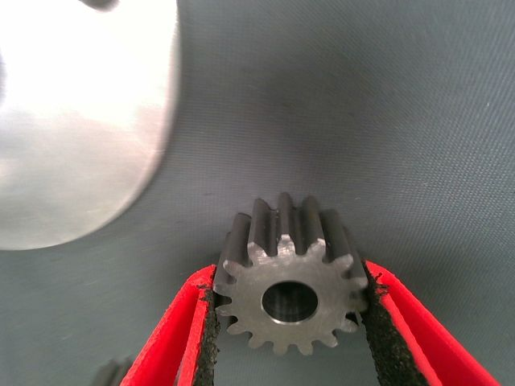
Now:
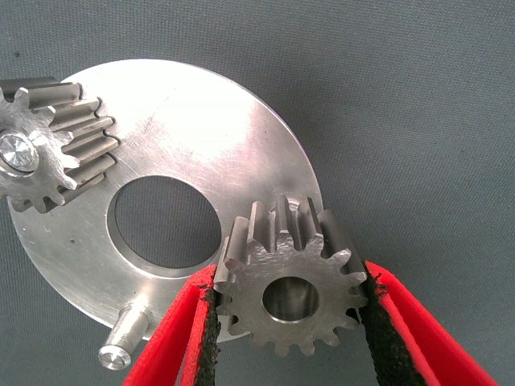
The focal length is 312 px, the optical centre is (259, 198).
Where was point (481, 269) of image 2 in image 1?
[494, 65]
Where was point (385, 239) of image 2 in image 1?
[311, 14]
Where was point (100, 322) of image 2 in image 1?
out of view
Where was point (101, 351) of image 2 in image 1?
out of view
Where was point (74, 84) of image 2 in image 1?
out of view
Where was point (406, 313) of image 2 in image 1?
on the gripper
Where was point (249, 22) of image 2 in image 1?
out of view
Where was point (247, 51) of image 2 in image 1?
out of view
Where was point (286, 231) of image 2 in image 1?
moved
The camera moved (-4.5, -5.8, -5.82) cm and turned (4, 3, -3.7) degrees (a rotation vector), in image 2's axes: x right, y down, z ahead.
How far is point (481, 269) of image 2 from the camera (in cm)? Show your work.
Match in image 1: (494, 65)
Lens distortion: small
Corrected for the turn = (494, 65) rotated by (-4, -3, 3.7) degrees = (471, 108)
Parallax in y = 108 - 269 = -161 px
Pixels from centre = 108 - 198 = -90 px
Depth = (focal length · move down - pixels from centre · move ahead) / parallax = (312 · (-5.8) - (-90) · (-5.82)) / (-161) = (-1809.6 - 523.8) / (-161) = -2333.4 / (-161) = 14.5 cm
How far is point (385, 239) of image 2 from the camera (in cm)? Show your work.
Match in image 1: (311, 14)
Lens distortion: small
Corrected for the turn = (311, 14) rotated by (-4, -3, 3.7) degrees = (303, 47)
Parallax in y = 47 - 239 = -192 px
Pixels from centre = 47 - 198 = -151 px
Depth = (focal length · move down - pixels from centre · move ahead) / parallax = (312 · (-5.8) - (-151) · (-5.82)) / (-192) = (-1809.6 - 878.82) / (-192) = -2688.42 / (-192) = 14.0 cm
